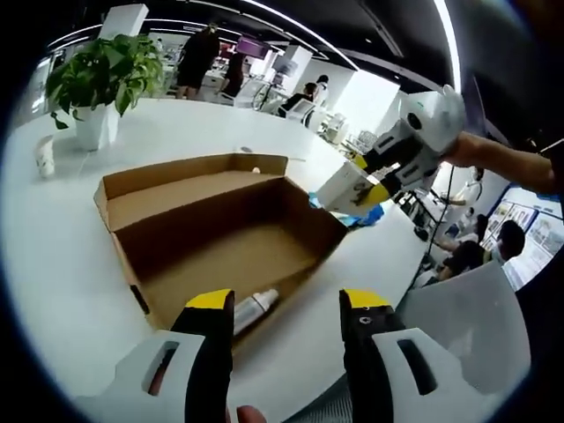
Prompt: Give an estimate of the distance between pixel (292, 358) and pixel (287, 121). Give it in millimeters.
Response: About 1288 mm

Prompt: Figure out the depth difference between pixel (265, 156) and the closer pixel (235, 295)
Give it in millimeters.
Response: About 141 mm

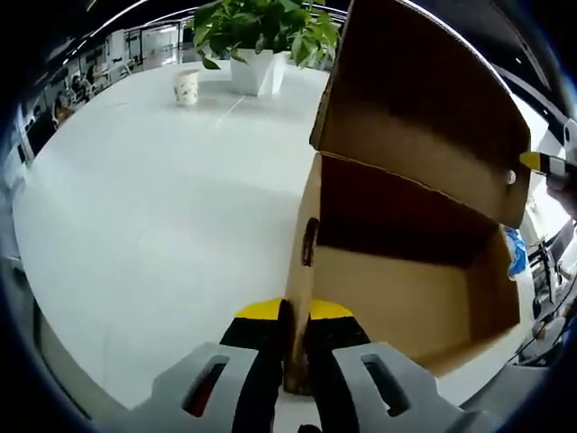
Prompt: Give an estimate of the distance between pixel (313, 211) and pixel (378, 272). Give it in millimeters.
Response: About 122 mm

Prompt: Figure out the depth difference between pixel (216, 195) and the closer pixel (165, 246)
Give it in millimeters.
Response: About 49 mm

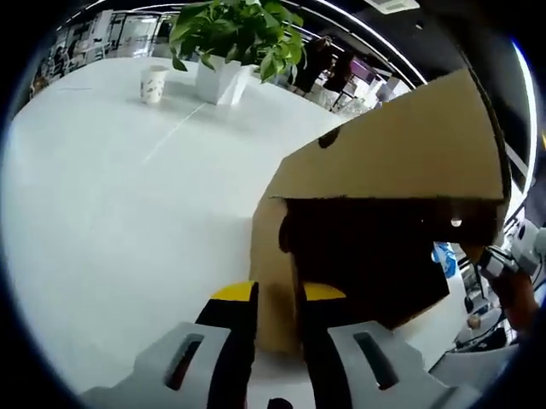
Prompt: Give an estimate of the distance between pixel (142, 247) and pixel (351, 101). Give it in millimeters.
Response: About 2781 mm

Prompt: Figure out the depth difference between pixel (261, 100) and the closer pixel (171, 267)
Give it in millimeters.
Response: About 404 mm

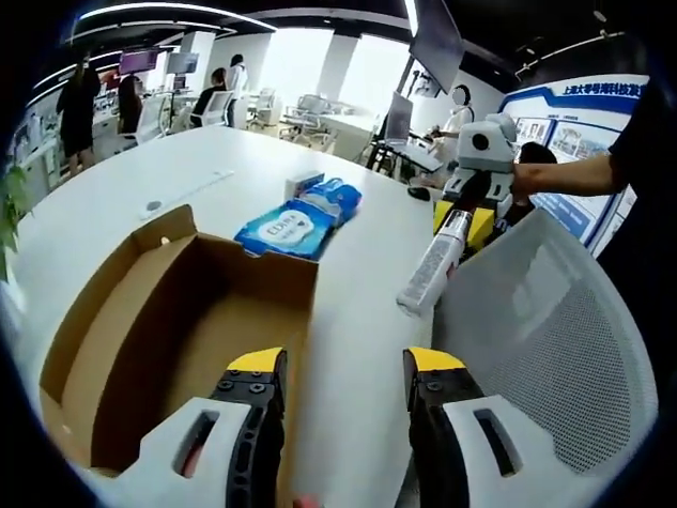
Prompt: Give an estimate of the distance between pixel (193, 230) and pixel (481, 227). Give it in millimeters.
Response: About 320 mm

